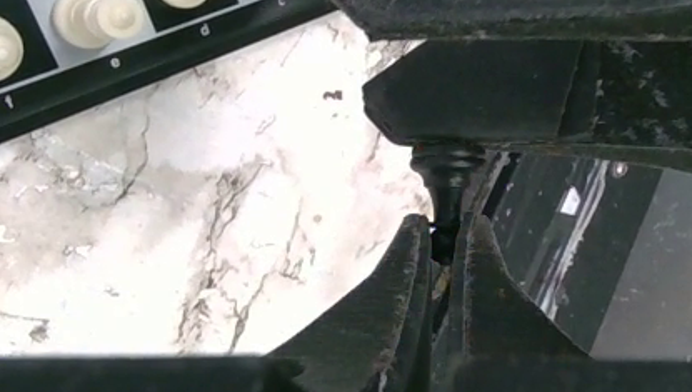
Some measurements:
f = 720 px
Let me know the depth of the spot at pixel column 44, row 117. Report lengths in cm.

24.3 centimetres

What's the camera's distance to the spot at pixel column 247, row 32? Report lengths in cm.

27.1 centimetres

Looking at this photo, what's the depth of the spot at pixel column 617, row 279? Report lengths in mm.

442 millimetres

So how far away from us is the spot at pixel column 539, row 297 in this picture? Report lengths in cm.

40.6 centimetres

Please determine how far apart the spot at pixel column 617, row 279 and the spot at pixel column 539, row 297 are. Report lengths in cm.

7.1 centimetres

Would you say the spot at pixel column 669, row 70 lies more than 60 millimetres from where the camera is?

yes

